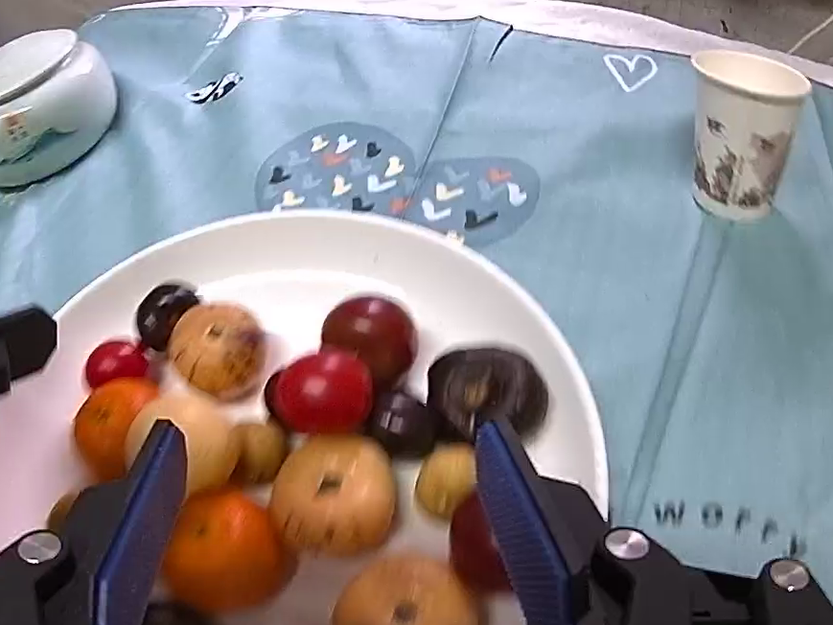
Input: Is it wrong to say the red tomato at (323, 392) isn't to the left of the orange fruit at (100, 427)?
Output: no
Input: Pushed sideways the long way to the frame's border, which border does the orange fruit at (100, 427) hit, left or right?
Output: right
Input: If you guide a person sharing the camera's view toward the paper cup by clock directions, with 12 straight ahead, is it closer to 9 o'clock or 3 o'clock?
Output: 3 o'clock
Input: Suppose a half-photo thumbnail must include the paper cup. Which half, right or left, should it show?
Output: right
